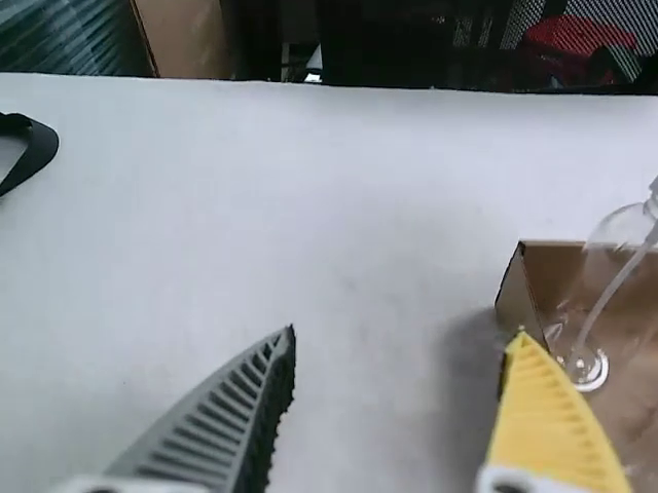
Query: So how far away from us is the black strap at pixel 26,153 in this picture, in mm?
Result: 359
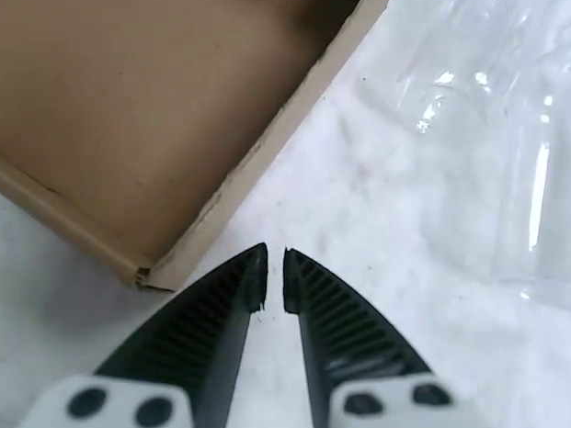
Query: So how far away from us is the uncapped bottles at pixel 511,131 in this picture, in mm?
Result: 179
